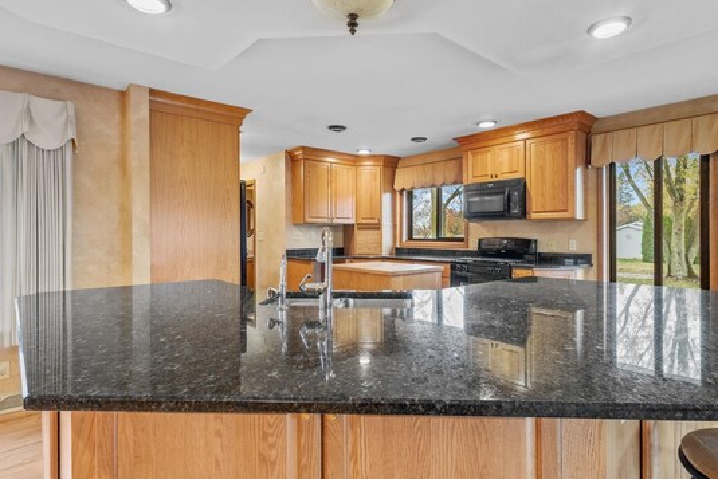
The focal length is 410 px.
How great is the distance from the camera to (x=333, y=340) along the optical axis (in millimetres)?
1047

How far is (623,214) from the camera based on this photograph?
12.6 ft

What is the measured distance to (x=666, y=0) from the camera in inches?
65.1

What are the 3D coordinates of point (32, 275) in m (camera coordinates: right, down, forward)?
(-2.14, 0.24, 2.83)

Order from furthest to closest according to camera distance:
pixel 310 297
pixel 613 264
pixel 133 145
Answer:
pixel 613 264
pixel 133 145
pixel 310 297

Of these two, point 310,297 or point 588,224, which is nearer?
point 310,297

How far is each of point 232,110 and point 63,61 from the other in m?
1.21

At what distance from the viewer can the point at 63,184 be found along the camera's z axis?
2.94 m

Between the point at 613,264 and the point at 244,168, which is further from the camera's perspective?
the point at 244,168

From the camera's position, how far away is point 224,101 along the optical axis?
3.47 metres

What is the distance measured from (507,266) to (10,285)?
3.87m

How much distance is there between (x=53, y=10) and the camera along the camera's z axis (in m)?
1.87

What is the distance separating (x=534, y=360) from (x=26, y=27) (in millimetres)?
2923

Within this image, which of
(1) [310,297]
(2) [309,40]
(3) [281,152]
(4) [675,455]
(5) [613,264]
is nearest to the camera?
(4) [675,455]

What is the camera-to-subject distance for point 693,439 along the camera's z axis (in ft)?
3.69

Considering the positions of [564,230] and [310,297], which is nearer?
[310,297]

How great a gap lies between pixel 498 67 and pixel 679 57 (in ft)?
3.69

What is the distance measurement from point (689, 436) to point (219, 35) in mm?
2460

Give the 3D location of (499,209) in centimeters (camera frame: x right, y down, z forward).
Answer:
(150, -31, 431)

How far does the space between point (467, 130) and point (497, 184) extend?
2.19 feet

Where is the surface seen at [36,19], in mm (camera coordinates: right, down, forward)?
(-1469, -1008, 1960)

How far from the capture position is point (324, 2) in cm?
138

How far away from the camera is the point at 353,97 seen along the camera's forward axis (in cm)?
336
